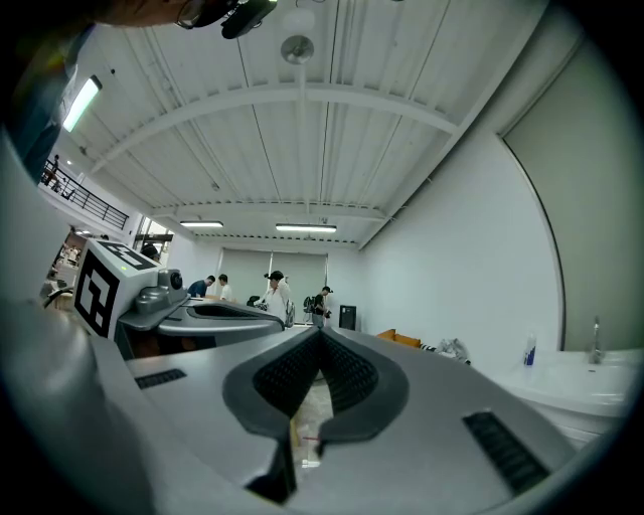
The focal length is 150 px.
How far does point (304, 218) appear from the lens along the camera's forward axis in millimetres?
3186

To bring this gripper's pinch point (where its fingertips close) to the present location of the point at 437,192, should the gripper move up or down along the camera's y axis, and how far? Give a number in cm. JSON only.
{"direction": "up", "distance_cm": 79.0}

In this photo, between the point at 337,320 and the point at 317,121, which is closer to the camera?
the point at 317,121

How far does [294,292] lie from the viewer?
13.567ft

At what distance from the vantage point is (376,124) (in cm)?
116.3

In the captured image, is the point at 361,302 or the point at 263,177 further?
the point at 361,302

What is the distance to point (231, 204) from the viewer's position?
8.293ft

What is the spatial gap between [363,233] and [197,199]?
3767mm

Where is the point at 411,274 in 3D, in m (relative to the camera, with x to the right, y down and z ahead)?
(1.259, 0.272, 2.002)

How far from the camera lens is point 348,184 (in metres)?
2.075

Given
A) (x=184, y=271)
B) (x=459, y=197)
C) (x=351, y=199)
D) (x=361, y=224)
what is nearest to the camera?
(x=459, y=197)

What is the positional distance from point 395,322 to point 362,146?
2.570 metres

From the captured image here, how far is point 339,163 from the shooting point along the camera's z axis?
1.707 meters

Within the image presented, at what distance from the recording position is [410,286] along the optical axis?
1999 millimetres

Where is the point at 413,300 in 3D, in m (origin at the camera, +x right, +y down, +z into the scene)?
(1.243, 0.626, 1.888)

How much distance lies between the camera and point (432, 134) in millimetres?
1113

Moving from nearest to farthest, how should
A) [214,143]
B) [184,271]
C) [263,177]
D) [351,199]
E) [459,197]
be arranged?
[459,197] → [214,143] → [263,177] → [351,199] → [184,271]

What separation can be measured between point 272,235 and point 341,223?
2.051 meters

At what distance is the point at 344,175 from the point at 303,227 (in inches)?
45.87

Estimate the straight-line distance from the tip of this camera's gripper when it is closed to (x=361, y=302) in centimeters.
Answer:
420.3

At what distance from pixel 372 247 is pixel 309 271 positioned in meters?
1.847

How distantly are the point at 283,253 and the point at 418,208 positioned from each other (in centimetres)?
356.4

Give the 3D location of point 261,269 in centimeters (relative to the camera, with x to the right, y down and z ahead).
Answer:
(-181.1, 40.5, 423.7)

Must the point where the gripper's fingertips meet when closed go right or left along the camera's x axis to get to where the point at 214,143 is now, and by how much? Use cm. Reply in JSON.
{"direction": "left", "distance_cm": 125.2}

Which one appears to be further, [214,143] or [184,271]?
[184,271]

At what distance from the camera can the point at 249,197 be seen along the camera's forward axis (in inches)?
94.25

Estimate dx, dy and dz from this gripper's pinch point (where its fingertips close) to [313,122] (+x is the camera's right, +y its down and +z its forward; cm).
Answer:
(-8.9, -134.2, 108.9)
